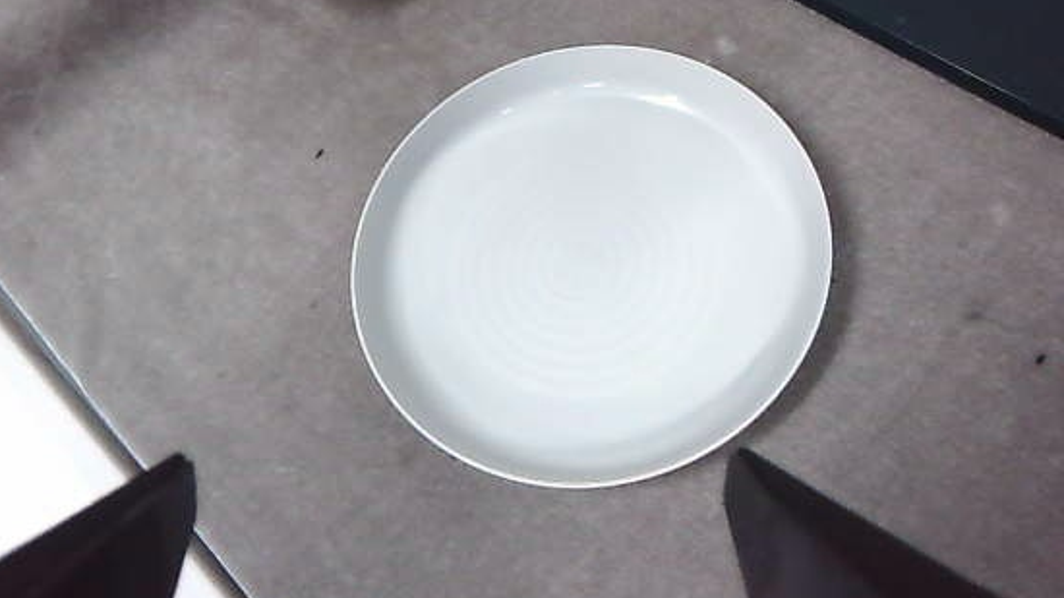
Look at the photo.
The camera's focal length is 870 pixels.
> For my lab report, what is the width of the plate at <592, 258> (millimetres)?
184 millimetres
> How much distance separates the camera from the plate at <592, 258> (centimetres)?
35.1 centimetres
